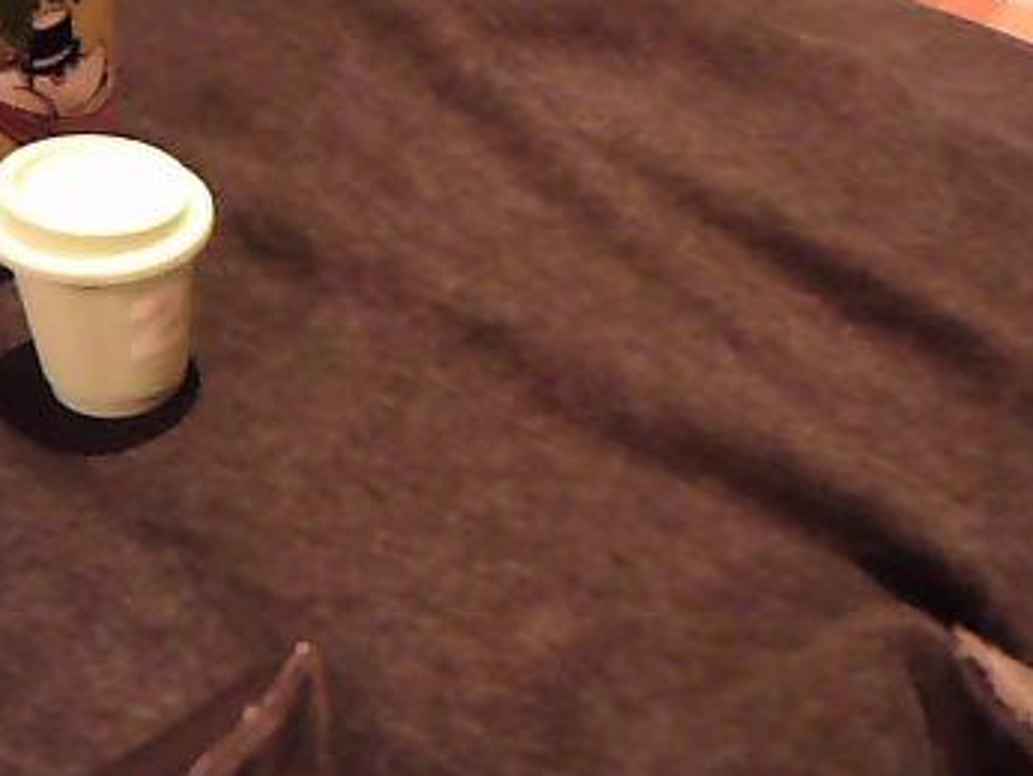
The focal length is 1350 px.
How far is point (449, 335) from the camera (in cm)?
27.2
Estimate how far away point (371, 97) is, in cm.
34.0
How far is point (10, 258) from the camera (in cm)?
22.0
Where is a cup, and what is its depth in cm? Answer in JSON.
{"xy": [100, 222], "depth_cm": 22.1}
